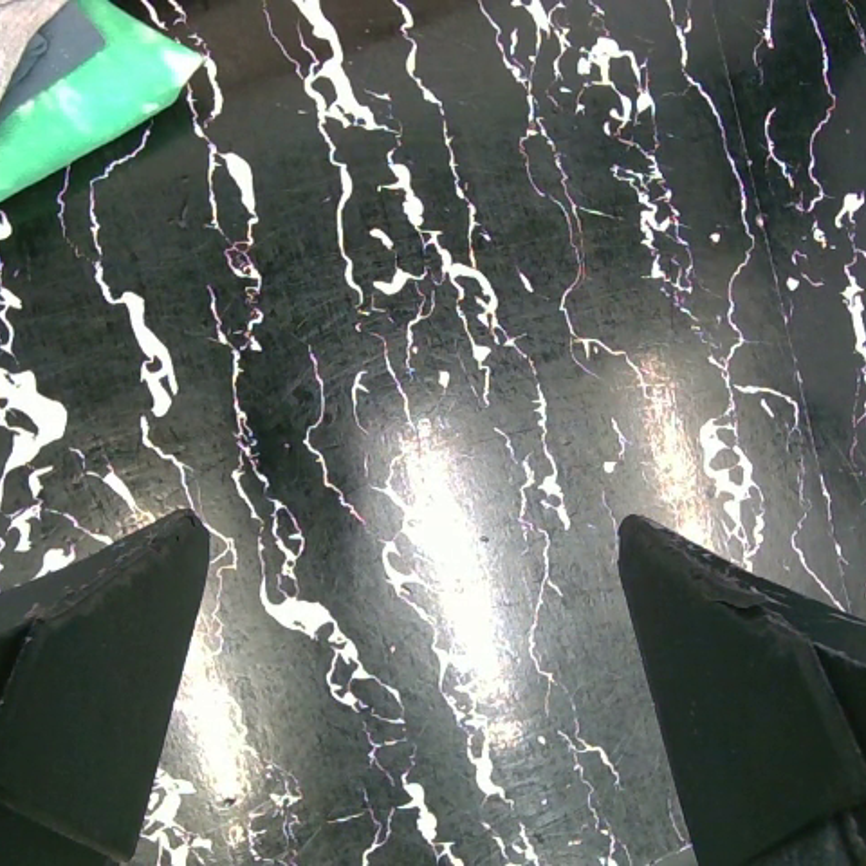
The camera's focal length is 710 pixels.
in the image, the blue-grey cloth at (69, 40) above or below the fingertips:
above
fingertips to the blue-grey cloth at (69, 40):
234 millimetres
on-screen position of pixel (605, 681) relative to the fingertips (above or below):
below
